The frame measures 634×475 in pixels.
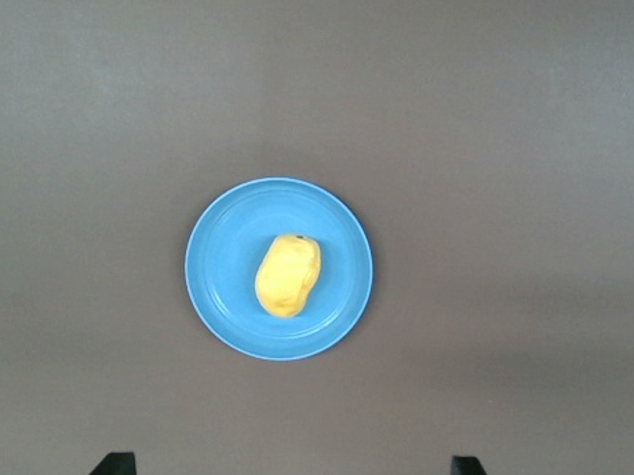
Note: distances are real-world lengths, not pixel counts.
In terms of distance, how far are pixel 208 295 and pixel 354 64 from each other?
28.8 cm

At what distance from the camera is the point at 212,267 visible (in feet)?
1.91

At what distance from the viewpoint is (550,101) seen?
0.55 meters

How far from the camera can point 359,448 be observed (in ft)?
2.01

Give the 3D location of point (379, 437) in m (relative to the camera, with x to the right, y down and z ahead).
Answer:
(0.074, 0.234, 0.609)

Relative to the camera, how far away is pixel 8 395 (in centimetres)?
62.5

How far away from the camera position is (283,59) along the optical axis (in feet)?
1.83

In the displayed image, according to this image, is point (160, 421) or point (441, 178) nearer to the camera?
point (441, 178)

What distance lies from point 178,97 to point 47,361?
1.111ft

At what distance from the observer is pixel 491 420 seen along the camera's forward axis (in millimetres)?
598

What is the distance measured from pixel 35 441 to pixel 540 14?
0.74 m

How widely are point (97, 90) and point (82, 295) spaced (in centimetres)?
22.4

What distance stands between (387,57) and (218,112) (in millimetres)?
183

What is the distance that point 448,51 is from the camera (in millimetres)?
549

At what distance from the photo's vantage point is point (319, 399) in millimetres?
607

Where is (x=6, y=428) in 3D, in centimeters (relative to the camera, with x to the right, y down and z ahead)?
(-37.2, 23.0, 63.2)

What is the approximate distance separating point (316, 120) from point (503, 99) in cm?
19.4

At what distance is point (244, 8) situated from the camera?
55.3 centimetres

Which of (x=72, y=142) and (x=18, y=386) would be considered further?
(x=18, y=386)

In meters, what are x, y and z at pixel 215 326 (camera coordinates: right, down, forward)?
(-0.111, 0.099, 0.585)
